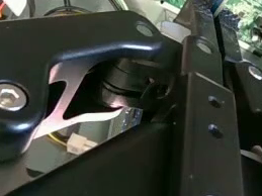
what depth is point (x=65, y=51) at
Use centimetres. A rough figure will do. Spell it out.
nine centimetres
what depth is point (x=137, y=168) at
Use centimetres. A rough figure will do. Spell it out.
eight centimetres
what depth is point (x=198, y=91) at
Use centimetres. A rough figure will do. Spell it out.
nine centimetres
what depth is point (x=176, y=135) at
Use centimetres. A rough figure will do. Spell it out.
eight centimetres
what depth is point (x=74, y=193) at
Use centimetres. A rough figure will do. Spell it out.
seven centimetres
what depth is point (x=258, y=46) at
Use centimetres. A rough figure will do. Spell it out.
thirty-one centimetres
